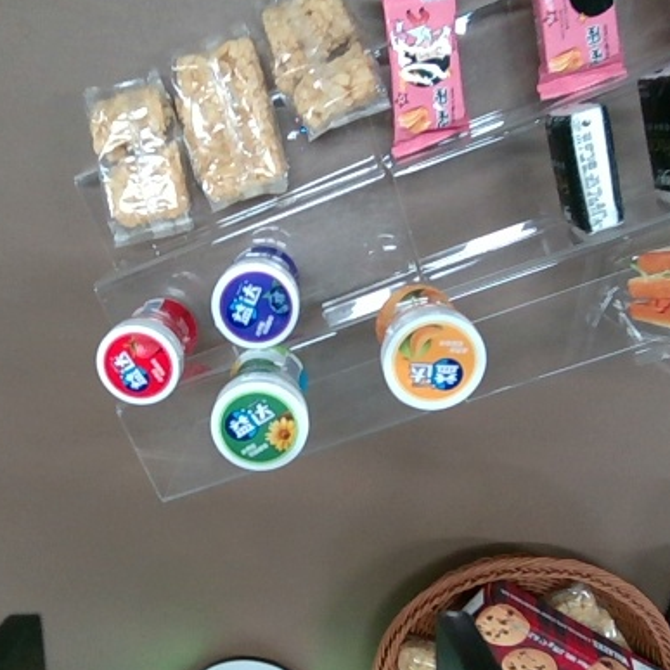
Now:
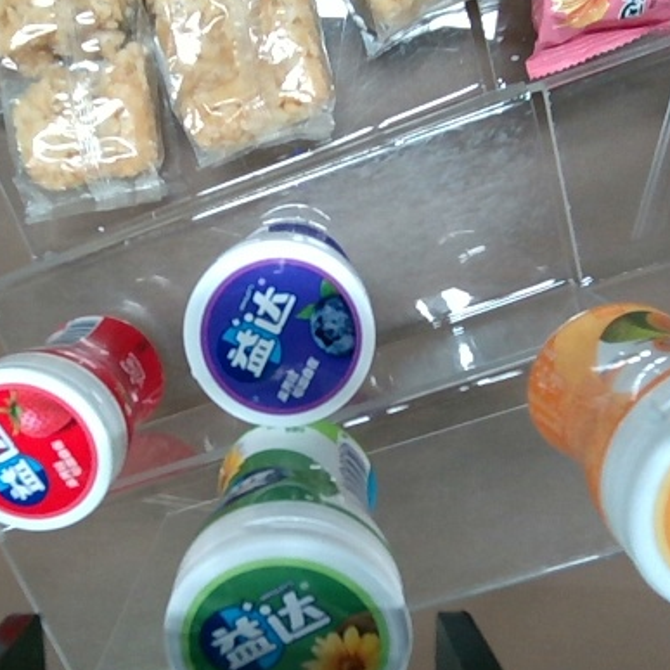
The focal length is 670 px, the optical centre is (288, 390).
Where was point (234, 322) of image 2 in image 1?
[234, 300]
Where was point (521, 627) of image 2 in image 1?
[428, 489]
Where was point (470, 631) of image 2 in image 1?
on the gripper
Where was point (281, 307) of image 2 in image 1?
[255, 293]
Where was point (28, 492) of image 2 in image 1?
[139, 385]
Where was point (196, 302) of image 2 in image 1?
[217, 290]
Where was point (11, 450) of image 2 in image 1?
[131, 364]
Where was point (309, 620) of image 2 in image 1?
[266, 415]
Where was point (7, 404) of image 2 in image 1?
[130, 342]
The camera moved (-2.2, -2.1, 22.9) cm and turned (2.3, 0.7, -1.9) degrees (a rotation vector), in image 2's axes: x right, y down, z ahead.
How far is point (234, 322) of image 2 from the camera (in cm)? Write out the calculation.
Match in image 1: (234, 300)
Lens distortion: small
Without the rotation = (234, 300) rotated by (-2.3, -0.7, 1.9) degrees = (229, 325)
Parallax in x = 229 - 234 = -5 px, too small to triangulate
Depth by eye ≈ 18.8 cm
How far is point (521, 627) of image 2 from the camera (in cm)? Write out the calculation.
Match in image 1: (428, 489)
Lens distortion: small
Without the rotation = (428, 489) rotated by (-2.3, -0.7, 1.9) degrees = (417, 521)
Parallax in y = 521 - 627 = -106 px
Pixels from centre = 521 - 390 = 131 px
Depth = (focal length * move down - pixels from centre * move ahead) / parallax = (670 * (-2.1) - 131 * 22.9) / (-106) = (-1407 - 2999.9) / (-106) = -4406.9 / (-106) = 41.6 cm
